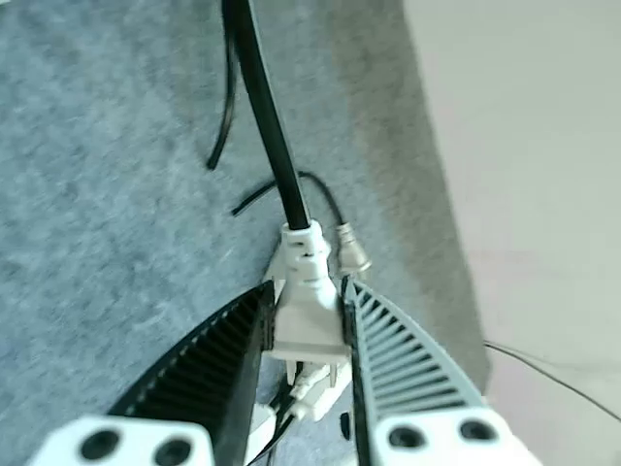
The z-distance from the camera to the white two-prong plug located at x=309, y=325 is 12.2 centimetres.
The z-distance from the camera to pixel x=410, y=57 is 41.7 centimetres.
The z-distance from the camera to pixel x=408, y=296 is 47.3 centimetres.
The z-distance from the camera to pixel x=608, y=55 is 31.9 centimetres.
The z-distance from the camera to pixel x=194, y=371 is 9.3 centimetres.
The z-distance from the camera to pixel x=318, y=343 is 12.1 centimetres.
